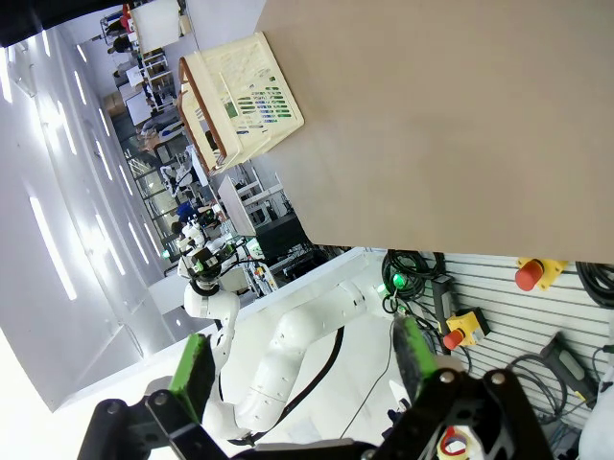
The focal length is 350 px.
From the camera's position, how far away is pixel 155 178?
5899mm

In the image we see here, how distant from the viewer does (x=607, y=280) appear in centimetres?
37.6

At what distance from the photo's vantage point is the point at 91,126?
16.819 feet

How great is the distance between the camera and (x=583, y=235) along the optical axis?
11.40 inches

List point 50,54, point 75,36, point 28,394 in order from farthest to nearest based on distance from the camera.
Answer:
point 75,36
point 50,54
point 28,394

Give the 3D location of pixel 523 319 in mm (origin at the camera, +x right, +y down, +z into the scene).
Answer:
(423, 162, 592)

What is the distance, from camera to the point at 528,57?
0.857 feet

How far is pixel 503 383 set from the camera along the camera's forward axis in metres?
0.097

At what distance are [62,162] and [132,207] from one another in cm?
193.8

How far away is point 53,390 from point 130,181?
4.708 meters

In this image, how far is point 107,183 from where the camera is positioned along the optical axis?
5.119 meters

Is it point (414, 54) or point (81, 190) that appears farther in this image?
point (81, 190)

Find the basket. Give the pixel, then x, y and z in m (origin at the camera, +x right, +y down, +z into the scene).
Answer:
(239, 102), at (-0.150, -0.285, 0.681)

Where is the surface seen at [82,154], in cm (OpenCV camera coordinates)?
(-356.8, -131.1, 454.1)

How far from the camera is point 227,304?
1.042 meters

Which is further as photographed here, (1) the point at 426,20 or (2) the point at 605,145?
(1) the point at 426,20

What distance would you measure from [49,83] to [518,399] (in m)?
6.127

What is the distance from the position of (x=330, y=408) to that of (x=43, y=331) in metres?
2.190
